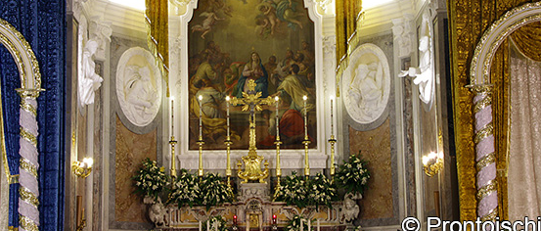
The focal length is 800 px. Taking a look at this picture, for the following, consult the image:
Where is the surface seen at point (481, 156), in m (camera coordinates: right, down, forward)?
(3.24, 0.62, 12.26)

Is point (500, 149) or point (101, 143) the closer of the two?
point (500, 149)

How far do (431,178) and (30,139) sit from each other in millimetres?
6672

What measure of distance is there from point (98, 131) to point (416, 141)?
6089 millimetres

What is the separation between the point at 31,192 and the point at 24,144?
0.73m

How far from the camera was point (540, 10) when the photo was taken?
41.4 feet

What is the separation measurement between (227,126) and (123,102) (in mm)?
2222

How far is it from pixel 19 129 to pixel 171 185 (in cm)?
466

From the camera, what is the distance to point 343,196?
53.9 feet

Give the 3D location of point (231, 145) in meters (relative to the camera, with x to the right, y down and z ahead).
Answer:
(-0.83, 0.63, 16.91)

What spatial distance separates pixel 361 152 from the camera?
1652cm

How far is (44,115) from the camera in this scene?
12.3 metres

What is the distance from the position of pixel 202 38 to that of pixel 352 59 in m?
3.25

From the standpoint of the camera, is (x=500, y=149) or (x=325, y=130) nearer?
(x=500, y=149)

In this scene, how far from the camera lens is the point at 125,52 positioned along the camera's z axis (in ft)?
53.4

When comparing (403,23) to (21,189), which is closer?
(21,189)

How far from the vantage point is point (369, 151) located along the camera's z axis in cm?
1640

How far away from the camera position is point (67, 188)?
1240cm

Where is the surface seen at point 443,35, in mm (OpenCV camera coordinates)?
(2819, -1298, 13016)

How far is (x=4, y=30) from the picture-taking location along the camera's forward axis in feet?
40.1

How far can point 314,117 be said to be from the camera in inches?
672
